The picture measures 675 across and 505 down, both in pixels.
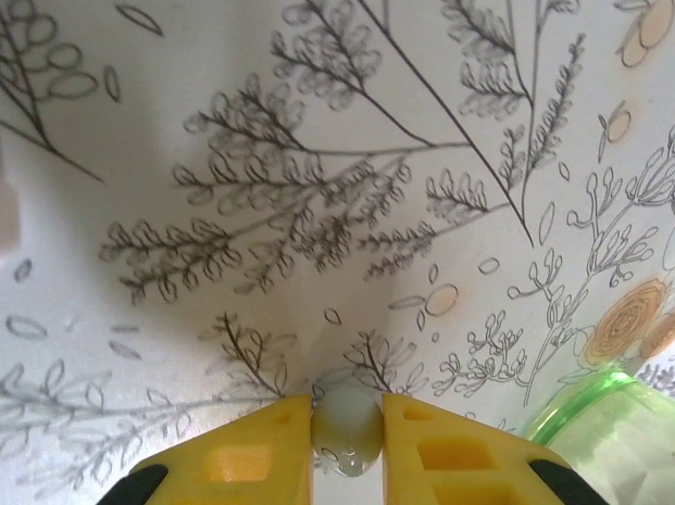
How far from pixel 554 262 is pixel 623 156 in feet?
0.097

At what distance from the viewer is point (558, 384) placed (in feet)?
0.503

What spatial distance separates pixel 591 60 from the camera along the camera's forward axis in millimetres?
80

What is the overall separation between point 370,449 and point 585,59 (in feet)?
0.281

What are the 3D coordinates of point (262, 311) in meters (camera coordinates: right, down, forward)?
(-0.014, 0.011, 0.077)

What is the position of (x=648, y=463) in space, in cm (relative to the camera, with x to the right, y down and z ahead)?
(9.8, 6.7, 13.1)

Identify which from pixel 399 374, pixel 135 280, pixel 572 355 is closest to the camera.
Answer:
pixel 135 280

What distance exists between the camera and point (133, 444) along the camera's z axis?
0.080m

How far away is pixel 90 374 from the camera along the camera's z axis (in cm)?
6.8

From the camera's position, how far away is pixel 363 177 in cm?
7.1

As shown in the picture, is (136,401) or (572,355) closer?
(136,401)

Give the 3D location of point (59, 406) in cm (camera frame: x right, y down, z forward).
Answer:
(-4.6, 2.5, 6.9)

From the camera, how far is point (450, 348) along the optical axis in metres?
0.110

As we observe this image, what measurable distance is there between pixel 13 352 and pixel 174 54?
4.8cm

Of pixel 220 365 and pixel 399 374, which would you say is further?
pixel 399 374

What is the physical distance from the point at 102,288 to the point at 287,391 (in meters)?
0.045

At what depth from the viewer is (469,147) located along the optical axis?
0.078m

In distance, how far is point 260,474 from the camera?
0.239 ft

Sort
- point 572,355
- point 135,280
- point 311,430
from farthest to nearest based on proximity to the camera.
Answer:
point 572,355, point 311,430, point 135,280

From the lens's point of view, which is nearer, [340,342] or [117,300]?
[117,300]

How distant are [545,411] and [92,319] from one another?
15.8 cm

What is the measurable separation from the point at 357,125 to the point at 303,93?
1.0 centimetres

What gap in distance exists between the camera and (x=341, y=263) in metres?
0.079
